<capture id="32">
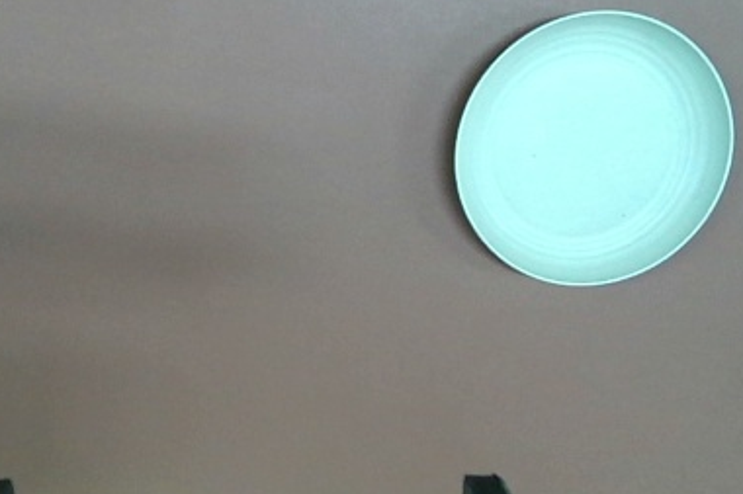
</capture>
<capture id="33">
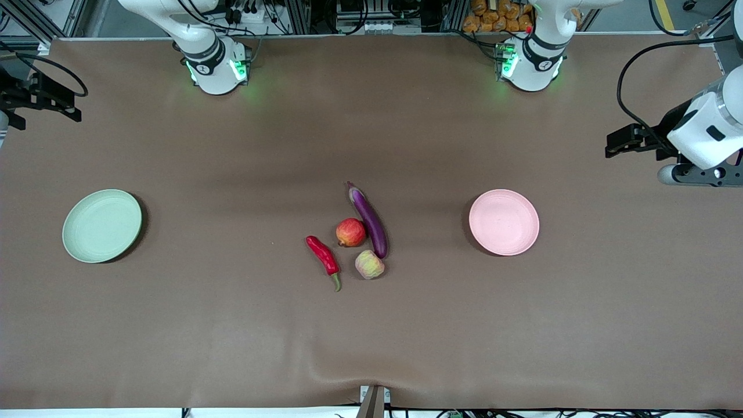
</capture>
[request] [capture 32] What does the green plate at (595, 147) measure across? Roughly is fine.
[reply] 23 cm
